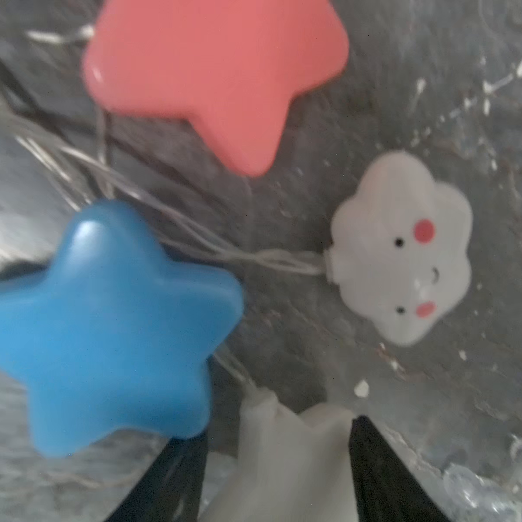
Question: My camera shows the blue star at [105, 330]; should I move up or down in this frame to point straight at it? Use a full sentence.
Answer: In the camera picture, the jaws need to travel toward the blue star at [105, 330] by going up.

Question: How far should you strafe to line up with the pink star at [215, 64] (cm)? Use a full sentence.
Answer: The arm's lateral step to align the jaws with the pink star at [215, 64] is 1.4 cm left.

Question: Based on the wrist camera, what up or down move of the end effector aligns it with the pink star at [215, 64] (cm)? Use a full sentence.
Answer: On the wrist cam picture, the pink star at [215, 64] is away from where the fingers aim, vertically, by 9.5 cm up.

Question: The pink star at [215, 64]: how far in front of the fingers, along the direction the hand points (cm)? Use a full sentence.
Answer: Counting only the direction the gripper points, the pink star at [215, 64] is ahead of the jaw tips by 0.6 cm.

